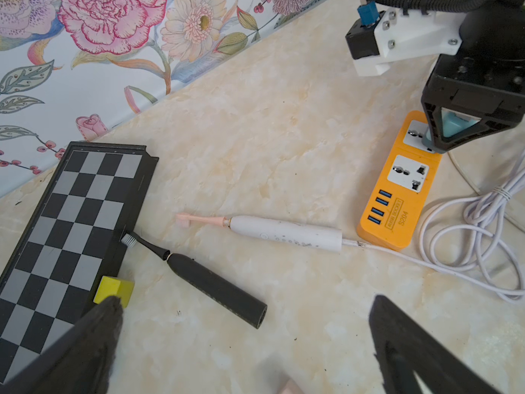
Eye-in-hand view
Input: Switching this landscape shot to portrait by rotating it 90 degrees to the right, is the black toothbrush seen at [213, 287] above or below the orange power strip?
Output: above
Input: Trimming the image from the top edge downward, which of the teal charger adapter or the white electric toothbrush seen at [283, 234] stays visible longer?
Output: the white electric toothbrush
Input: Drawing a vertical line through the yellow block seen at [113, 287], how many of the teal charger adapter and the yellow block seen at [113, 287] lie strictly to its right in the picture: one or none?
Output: one
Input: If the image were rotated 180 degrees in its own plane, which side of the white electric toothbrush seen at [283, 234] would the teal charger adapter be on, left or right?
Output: left
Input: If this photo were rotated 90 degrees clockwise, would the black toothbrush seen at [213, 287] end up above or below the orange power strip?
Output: above
